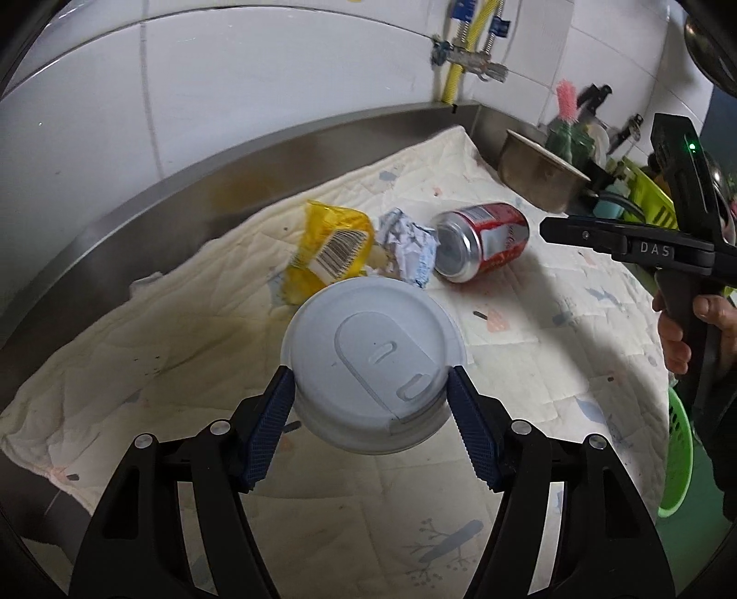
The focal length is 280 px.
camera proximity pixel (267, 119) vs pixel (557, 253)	pixel (267, 119)
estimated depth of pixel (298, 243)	23 cm
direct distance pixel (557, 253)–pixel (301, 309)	37 cm
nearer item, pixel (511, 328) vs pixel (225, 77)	pixel (225, 77)
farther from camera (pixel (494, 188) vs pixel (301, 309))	pixel (494, 188)
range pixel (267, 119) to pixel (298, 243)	11 cm
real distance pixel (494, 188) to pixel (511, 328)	30 cm
